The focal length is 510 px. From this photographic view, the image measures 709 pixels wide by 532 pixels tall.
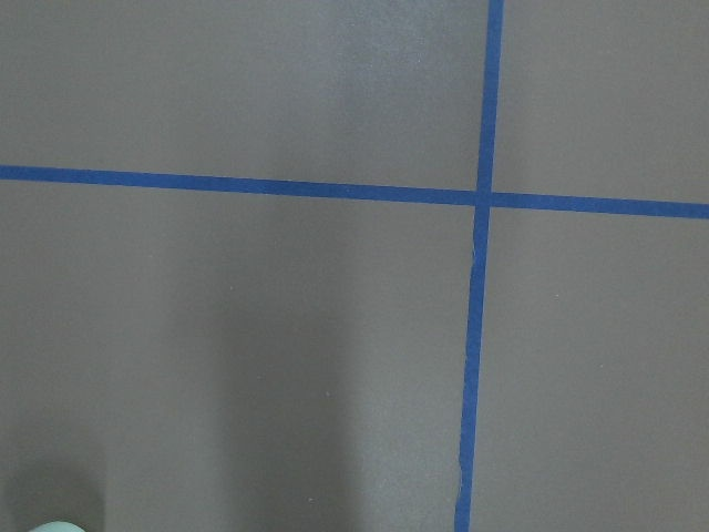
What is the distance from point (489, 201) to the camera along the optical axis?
35.8cm

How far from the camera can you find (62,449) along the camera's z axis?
1.206 feet

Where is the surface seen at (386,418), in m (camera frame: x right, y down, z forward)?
(0.022, 0.109, 0.361)

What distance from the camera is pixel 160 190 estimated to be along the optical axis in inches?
14.39

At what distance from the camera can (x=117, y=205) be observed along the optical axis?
0.37m

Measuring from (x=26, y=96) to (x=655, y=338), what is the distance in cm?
47.9

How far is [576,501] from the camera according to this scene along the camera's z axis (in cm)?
35.7

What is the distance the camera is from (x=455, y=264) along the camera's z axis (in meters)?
0.36

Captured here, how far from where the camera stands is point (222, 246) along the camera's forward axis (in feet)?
1.20

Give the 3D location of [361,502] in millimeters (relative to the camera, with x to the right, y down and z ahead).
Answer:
(5, 169, 362)

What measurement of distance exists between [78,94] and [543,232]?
345 millimetres

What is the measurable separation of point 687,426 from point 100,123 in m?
0.47

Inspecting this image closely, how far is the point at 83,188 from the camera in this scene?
0.37 meters

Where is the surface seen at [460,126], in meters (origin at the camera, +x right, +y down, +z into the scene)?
(0.074, -0.096, 0.358)

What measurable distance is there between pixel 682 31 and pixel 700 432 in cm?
27.9

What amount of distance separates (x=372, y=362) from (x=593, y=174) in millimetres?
203

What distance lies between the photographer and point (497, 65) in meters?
0.36

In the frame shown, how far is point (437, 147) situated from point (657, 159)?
153 millimetres
